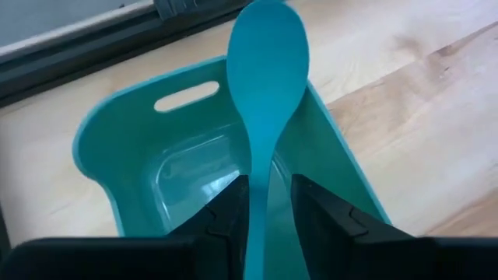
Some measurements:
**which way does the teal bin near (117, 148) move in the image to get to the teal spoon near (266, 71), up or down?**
Up.

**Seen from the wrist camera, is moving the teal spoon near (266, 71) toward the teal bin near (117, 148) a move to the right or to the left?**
Left.

